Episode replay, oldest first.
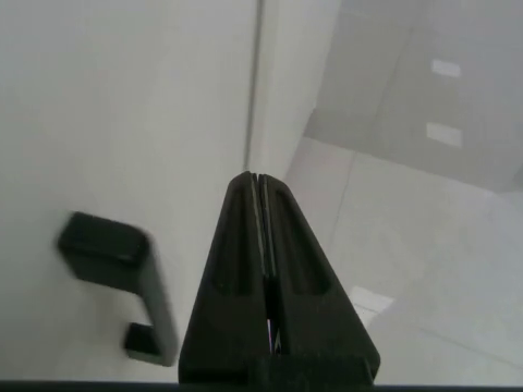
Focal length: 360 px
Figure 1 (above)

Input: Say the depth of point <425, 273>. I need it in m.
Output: 0.91 m
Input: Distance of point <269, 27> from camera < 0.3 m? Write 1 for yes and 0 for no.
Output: 0
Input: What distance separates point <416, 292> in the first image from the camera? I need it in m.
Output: 0.87 m
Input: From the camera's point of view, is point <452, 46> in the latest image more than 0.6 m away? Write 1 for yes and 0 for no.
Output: 1
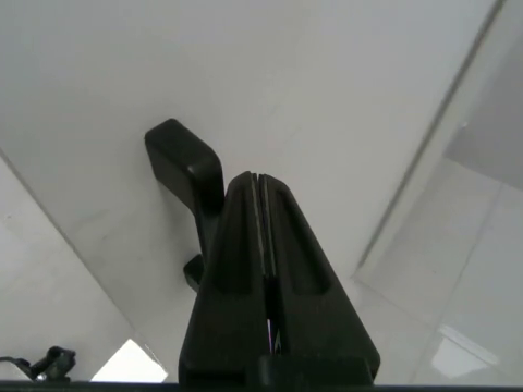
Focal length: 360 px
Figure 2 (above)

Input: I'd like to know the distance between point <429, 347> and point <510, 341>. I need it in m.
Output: 0.17 m
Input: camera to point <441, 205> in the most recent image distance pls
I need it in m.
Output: 1.01 m
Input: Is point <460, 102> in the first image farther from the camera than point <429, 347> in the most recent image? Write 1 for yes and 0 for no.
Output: 1
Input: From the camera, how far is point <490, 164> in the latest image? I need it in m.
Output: 1.02 m
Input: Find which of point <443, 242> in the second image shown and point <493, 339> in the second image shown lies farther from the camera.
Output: point <443, 242> in the second image shown
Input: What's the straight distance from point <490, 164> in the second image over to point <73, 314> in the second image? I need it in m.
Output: 1.12 m
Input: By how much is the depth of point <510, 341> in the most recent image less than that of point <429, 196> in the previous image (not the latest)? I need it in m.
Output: 0.32 m
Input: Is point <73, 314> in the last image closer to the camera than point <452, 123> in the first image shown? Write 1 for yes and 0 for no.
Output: 1
